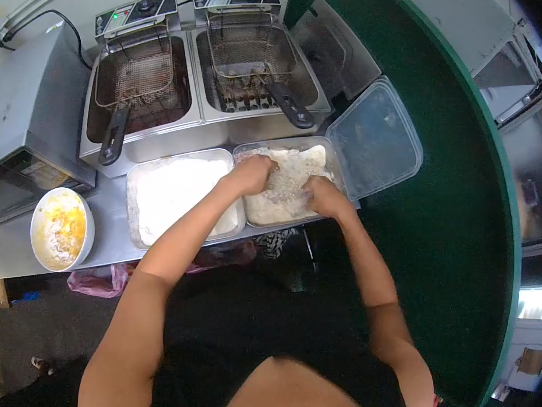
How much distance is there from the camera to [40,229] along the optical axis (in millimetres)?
357

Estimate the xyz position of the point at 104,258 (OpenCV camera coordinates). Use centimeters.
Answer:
(-39.1, 13.4, 42.8)

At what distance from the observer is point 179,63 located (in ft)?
1.568

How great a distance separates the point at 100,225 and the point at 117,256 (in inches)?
3.44

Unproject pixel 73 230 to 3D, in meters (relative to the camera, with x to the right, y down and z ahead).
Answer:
(-0.488, 0.067, 0.408)

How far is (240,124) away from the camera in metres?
0.533

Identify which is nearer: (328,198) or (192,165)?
(328,198)

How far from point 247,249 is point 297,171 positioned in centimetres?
29.6

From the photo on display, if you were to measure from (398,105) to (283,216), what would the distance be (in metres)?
0.347

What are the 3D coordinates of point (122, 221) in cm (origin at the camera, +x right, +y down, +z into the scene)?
(-35.5, 4.3, 46.7)

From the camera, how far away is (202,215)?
0.341 meters

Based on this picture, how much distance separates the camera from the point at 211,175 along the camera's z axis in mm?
511

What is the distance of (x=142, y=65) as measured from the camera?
448 mm

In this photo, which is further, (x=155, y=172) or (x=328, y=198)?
(x=155, y=172)

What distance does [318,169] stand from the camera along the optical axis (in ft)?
1.849

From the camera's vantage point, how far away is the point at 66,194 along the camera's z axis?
15.73 inches

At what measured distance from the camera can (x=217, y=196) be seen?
14.11 inches

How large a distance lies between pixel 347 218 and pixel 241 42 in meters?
0.521

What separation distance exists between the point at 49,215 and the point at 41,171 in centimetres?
17.7

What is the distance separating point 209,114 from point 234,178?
0.448 ft
